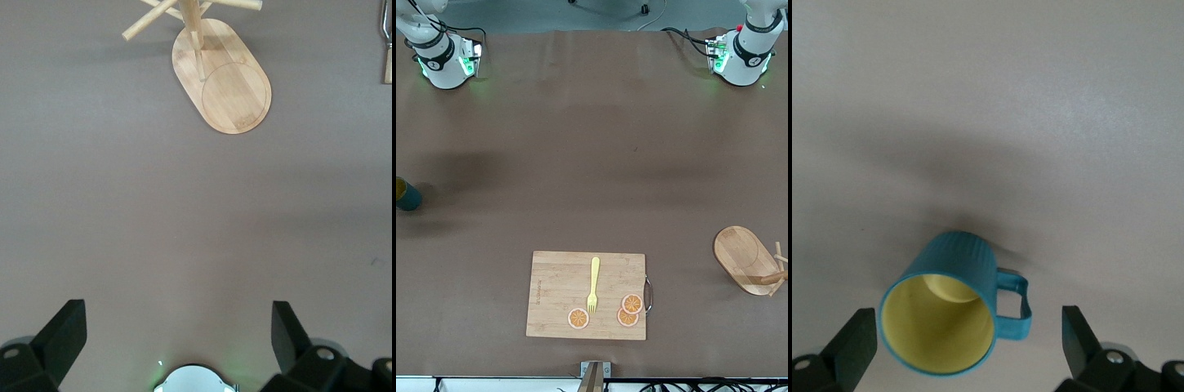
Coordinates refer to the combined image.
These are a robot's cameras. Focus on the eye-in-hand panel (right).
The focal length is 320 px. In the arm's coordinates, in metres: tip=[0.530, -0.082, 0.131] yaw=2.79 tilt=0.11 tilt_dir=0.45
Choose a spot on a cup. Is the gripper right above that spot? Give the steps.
Cup: at (949, 315)
Where the gripper would land: (988, 233)
Offset right in the image ≈ -0.035 m
Offset up in the image ≈ -0.071 m
Image right, in the arm's axes = (cos(yaw), sin(yaw)) = (cos(2.79), sin(2.79)) = (-0.939, 0.344)
Image up, in the arm's axes = (-sin(yaw), cos(yaw)) = (-0.344, -0.939)
Move = offset right × image right + offset up × image up = -0.035 × (-0.939, 0.344) + (-0.071) × (-0.344, -0.939) = (0.057, 0.055) m
Goal = tip + move = (0.530, -0.082) + (0.057, 0.055) = (0.587, -0.027) m
Length of the move = √(0.057² + 0.055²) = 0.079 m
Lined up (within 0.02 m)? 0.079 ≥ 0.02, so no
